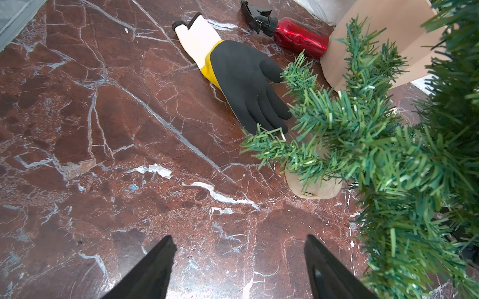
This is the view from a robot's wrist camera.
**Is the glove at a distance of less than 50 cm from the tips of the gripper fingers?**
Yes

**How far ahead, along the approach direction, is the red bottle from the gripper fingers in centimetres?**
33.8 cm

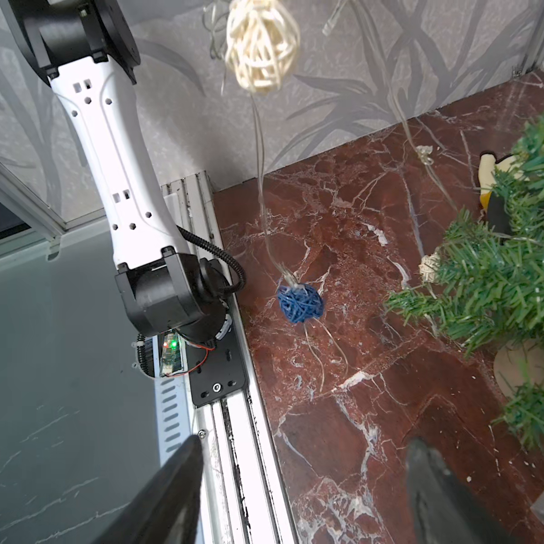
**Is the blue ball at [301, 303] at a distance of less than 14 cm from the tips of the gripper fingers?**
No

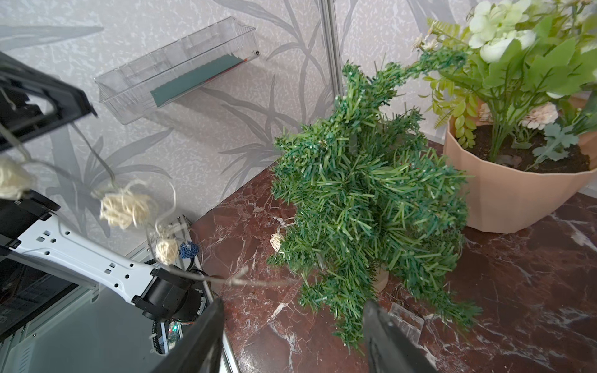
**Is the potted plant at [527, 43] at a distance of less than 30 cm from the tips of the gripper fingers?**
No

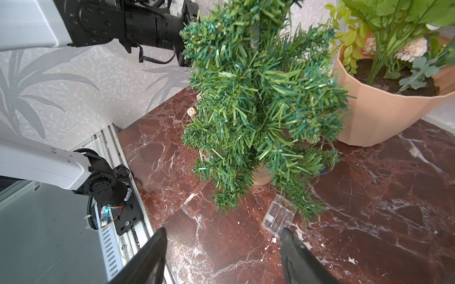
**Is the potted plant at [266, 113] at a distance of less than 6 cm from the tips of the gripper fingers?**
No

